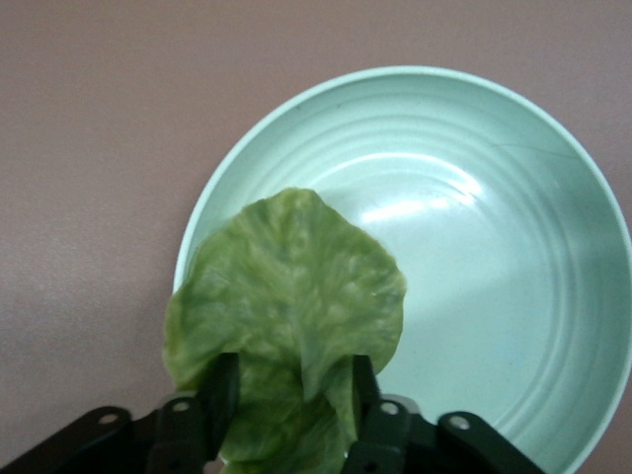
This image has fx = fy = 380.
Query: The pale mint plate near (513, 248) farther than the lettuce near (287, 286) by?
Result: Looks like 3.9 cm.
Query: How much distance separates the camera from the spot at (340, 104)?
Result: Maybe 15.8 cm.
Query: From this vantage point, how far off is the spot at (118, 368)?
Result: Close to 16.8 cm.
